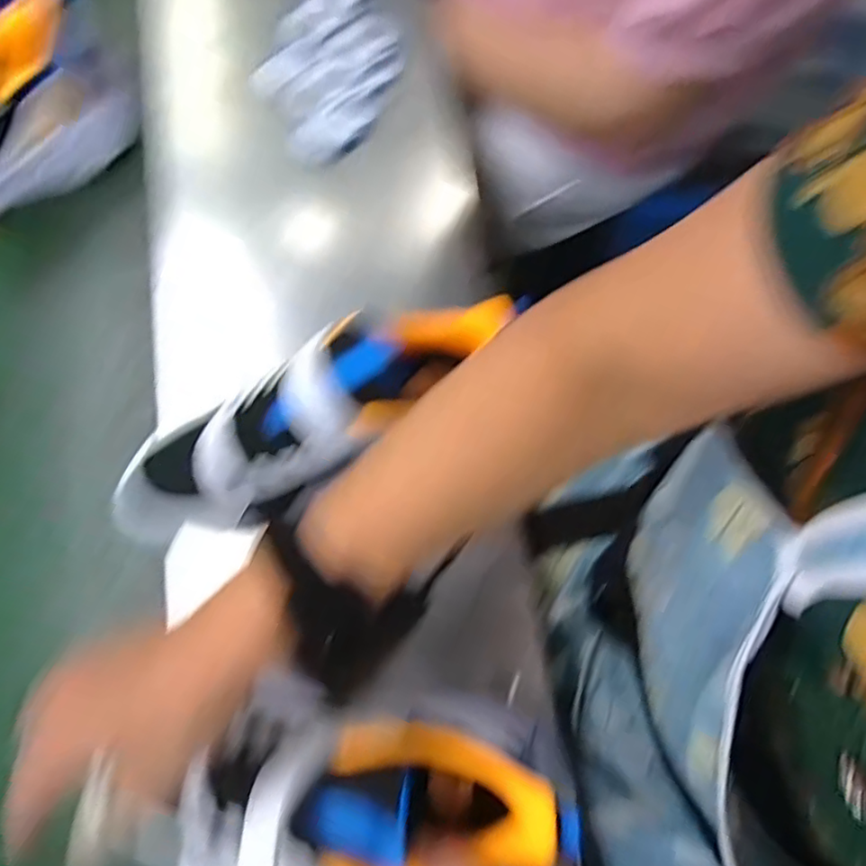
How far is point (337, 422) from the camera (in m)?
0.325
